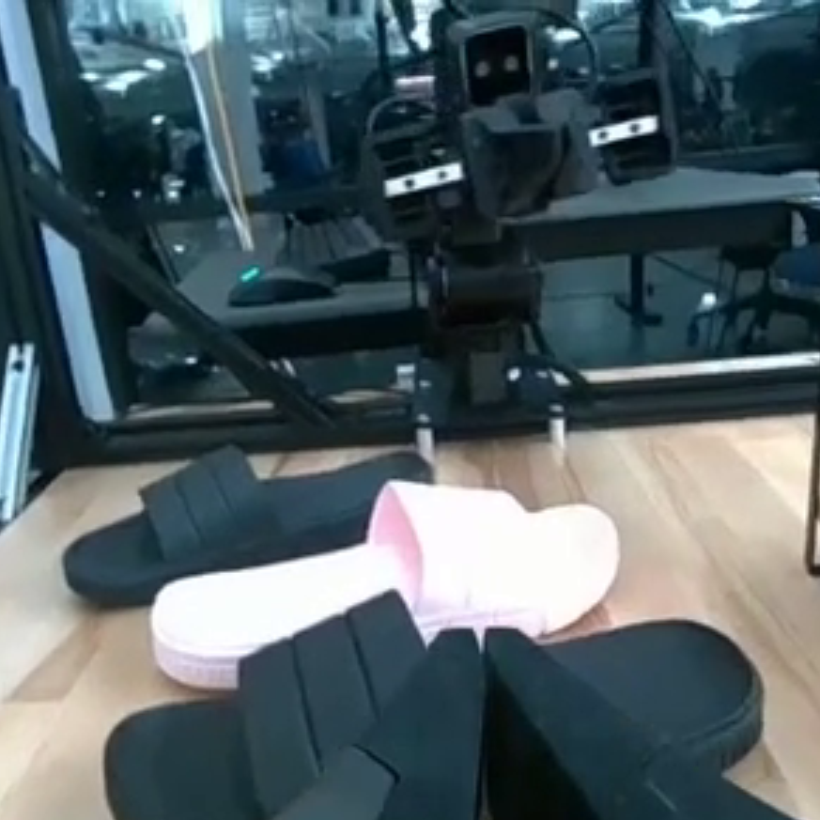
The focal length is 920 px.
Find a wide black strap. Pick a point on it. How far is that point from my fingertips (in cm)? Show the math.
Where the fingertips would meet: at (490, 666), depth ~ 10.9 cm
Wide black strap: at (204, 502), depth ~ 54.3 cm
Ahead = object depth - fingertip depth = 54.3 - 10.9 = 43.4 cm
Right of the fingertips ~ -12.7 cm
Down from the fingertips ~ -2.3 cm
Straight-line distance = sqrt(ahead**2 + right**2 + down**2) = sqrt(43.4**2 + (-12.7)**2 + (-2.3)**2) = 45.3 cm
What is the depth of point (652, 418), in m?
0.749
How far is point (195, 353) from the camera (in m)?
0.833
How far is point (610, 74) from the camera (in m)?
0.550
